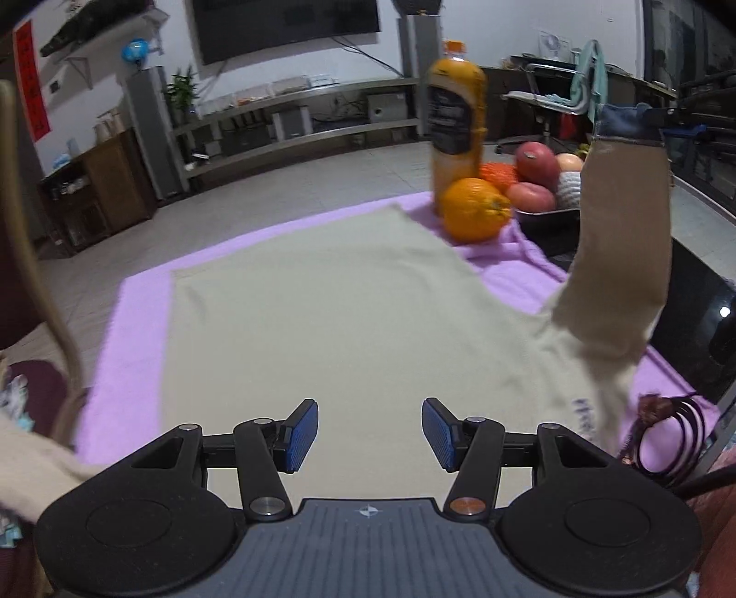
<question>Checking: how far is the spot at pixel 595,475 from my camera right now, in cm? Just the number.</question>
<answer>6.1</answer>
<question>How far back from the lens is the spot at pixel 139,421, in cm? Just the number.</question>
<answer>30.0</answer>
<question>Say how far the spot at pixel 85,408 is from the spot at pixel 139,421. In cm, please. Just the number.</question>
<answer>11.2</answer>
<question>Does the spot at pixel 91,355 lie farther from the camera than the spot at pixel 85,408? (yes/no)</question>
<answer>Yes.</answer>
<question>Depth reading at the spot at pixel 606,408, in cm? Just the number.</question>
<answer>25.9</answer>
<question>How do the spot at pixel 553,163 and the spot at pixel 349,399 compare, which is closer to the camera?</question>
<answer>spot at pixel 349,399</answer>
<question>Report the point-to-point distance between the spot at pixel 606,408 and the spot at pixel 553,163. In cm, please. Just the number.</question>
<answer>41.3</answer>
